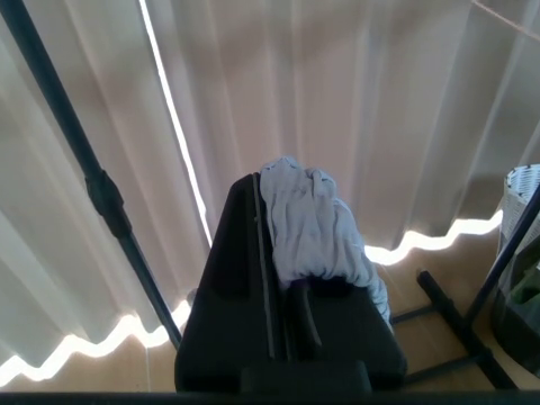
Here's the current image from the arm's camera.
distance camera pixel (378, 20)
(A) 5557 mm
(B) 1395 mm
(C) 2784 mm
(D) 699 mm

(D)

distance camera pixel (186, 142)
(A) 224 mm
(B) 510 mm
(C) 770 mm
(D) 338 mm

(C)

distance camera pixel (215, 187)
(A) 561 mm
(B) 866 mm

(B)

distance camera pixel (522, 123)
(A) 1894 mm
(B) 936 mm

(B)

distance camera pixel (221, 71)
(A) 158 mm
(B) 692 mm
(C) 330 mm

(B)

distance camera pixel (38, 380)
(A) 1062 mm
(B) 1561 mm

(A)

